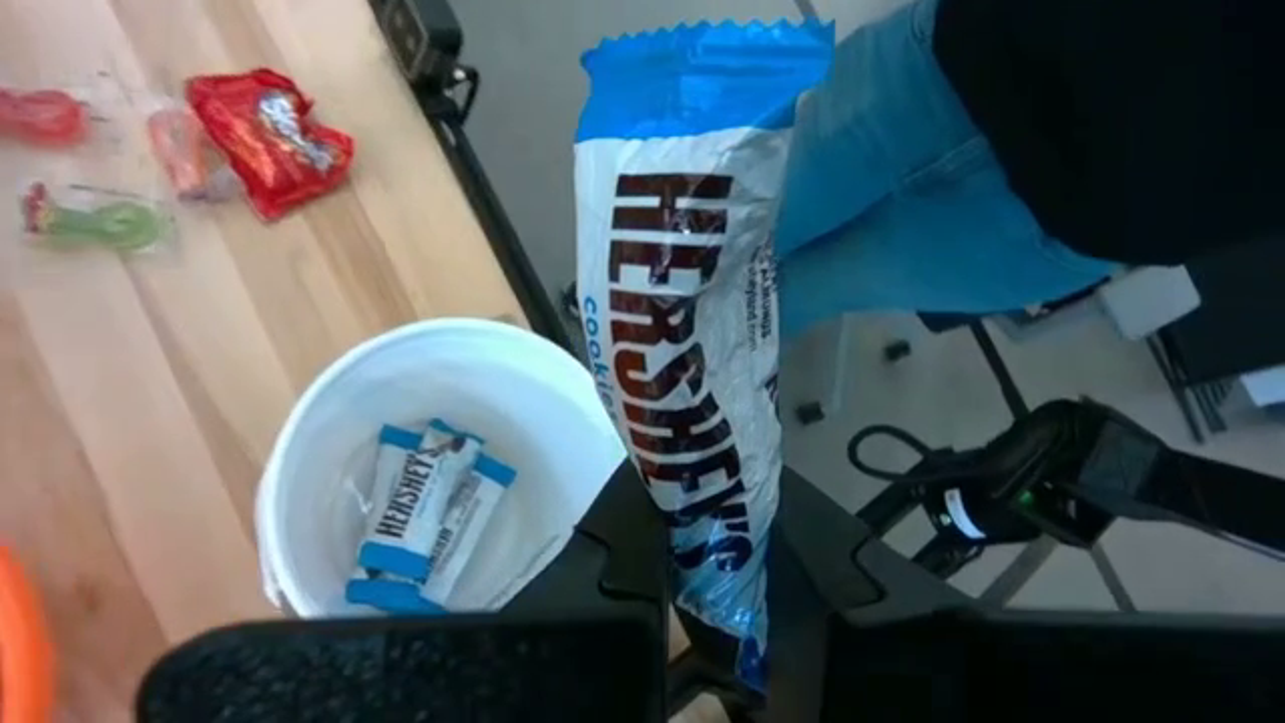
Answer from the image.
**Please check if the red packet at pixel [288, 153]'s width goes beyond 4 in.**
no

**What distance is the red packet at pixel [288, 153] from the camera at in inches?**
From where the picture was taken, the red packet at pixel [288, 153] is about 14.4 in away.

